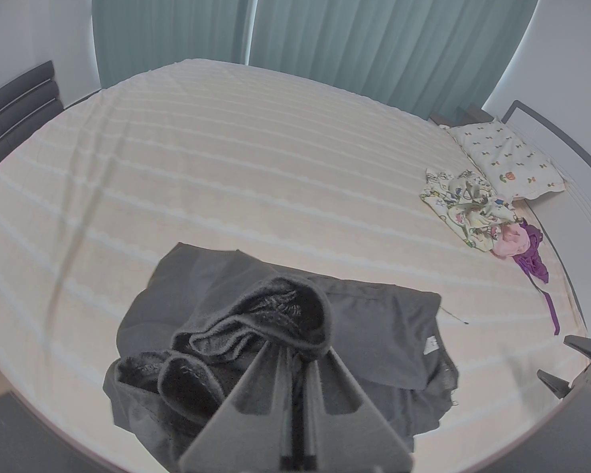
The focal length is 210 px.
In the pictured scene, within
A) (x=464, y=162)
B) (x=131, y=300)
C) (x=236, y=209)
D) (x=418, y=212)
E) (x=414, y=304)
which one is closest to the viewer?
(x=131, y=300)

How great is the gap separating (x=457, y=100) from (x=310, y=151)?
162.5cm

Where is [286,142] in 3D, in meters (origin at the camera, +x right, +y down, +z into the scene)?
(-0.022, -0.221, 0.461)

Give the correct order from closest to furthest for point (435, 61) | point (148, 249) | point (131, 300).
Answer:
1. point (131, 300)
2. point (148, 249)
3. point (435, 61)

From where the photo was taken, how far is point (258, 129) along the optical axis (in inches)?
18.72

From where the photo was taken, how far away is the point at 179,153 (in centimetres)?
35.9

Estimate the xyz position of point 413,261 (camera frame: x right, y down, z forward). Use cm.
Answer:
(20.4, 4.5, 32.7)

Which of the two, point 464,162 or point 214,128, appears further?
point 464,162

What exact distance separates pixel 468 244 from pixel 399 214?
0.666 feet

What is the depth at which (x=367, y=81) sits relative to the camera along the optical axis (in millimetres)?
1175

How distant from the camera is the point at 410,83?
3.692 ft

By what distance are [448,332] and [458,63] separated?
1753 millimetres

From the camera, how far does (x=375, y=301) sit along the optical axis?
0.831 ft

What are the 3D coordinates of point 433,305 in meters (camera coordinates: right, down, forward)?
(0.203, 0.103, 0.263)

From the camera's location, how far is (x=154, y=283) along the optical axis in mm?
207

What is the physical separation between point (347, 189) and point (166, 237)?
33.1 cm

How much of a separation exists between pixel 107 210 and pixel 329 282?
0.347 m

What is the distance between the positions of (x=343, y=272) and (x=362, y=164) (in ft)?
1.037

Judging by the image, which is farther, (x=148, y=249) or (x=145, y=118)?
(x=145, y=118)

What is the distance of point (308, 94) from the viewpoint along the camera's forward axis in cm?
75.9

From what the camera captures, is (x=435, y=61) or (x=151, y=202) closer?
(x=151, y=202)

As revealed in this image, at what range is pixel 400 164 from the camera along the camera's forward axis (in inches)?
21.24

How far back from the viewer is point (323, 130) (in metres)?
0.549
